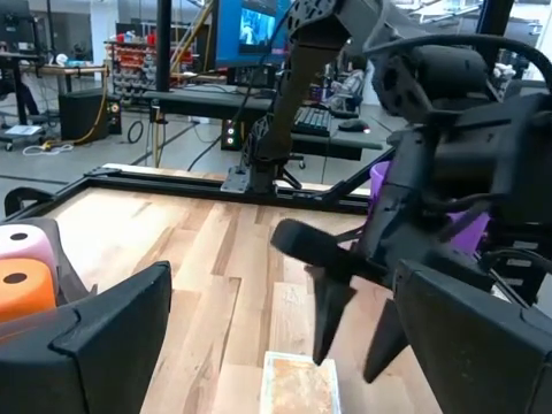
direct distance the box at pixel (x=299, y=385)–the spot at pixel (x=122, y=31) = 602 centimetres
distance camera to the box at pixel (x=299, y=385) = 35 centimetres
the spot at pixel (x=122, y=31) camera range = 524 centimetres
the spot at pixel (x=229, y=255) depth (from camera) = 56 centimetres
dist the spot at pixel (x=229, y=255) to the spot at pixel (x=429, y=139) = 35 centimetres
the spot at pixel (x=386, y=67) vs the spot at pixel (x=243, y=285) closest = the spot at pixel (x=386, y=67)
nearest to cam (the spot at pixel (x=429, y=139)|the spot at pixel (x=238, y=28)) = the spot at pixel (x=429, y=139)
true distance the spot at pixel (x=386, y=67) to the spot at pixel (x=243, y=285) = 31 centimetres
